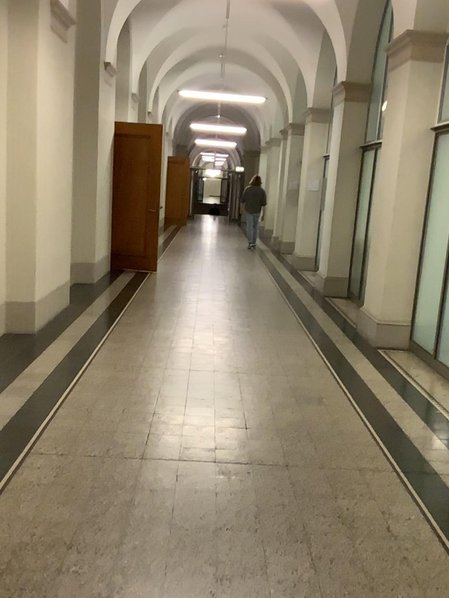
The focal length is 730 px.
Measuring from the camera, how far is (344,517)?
338cm

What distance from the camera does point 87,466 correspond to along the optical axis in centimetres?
378

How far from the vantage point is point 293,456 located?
4.12m

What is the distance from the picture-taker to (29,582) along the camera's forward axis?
8.73 feet

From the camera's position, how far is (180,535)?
3114 millimetres

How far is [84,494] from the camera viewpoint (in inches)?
136

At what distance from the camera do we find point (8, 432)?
13.7 ft

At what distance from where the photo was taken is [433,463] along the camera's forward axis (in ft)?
13.6

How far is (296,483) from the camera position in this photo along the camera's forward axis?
374 cm
